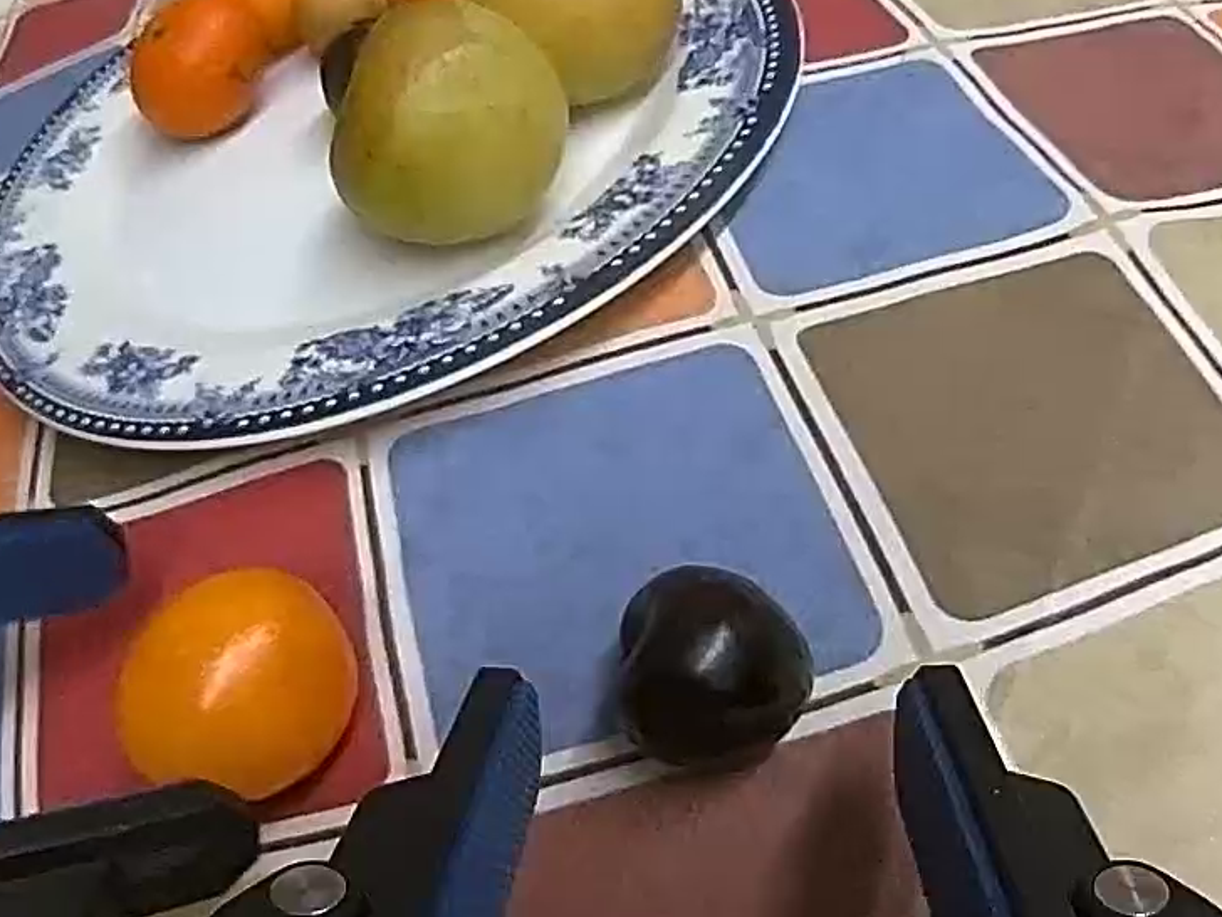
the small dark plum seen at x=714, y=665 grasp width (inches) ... 1
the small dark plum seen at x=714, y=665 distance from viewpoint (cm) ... 12
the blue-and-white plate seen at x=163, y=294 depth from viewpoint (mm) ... 208
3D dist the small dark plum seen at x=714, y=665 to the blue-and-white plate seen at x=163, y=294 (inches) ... 6
